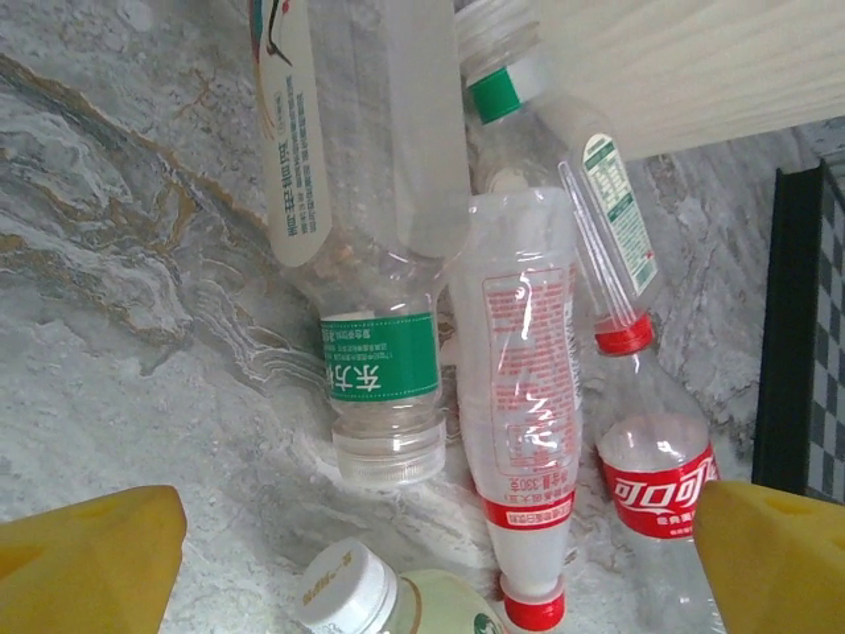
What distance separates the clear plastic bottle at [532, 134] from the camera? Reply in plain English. The depth is 9.1 in.
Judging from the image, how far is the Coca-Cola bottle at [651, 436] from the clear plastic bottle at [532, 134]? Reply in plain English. Estimated: 6.8 in.
